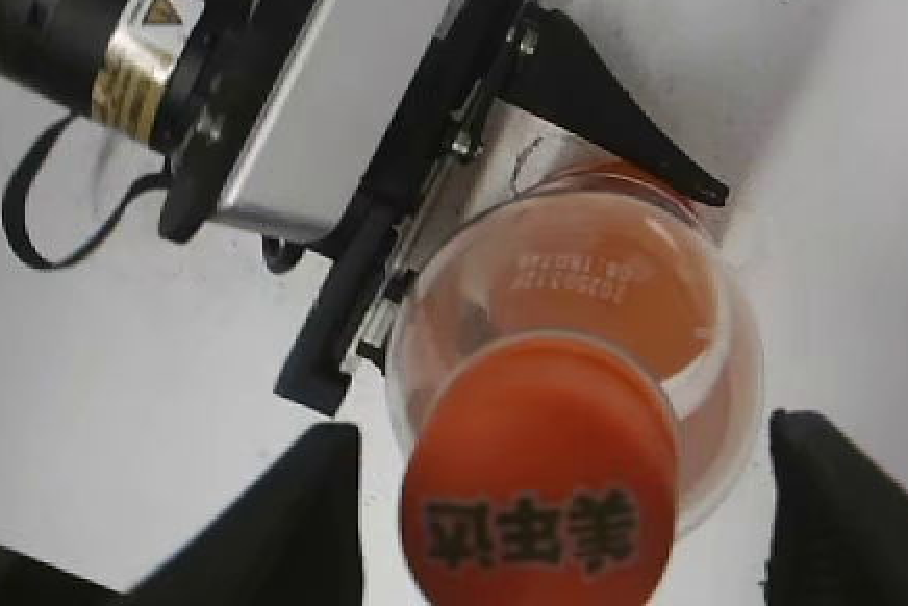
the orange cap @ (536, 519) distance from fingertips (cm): 2
